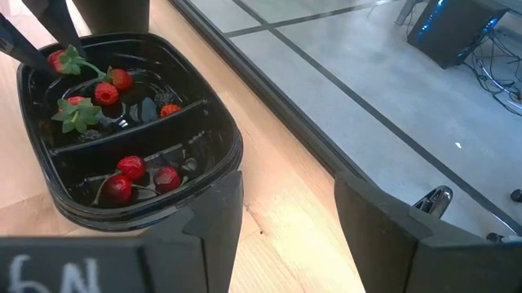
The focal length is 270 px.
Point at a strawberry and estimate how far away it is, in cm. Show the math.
Position in the image: (106, 92)
Edge pixels: (95, 94), (118, 94)
Size in the image = 118 - 95 = 23 px
Physical size ≈ 2.4 cm
Distance = focal length * physical size / size in the image = 270 * 2.4 / 23 = 28.2 cm
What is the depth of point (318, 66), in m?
1.993
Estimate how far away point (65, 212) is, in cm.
18.4
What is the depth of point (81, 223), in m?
0.184
